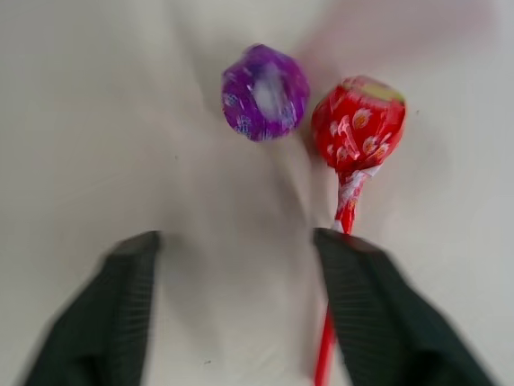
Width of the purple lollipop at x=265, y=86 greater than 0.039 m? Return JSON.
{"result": false}
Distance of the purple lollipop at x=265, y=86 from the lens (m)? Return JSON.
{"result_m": 0.089}
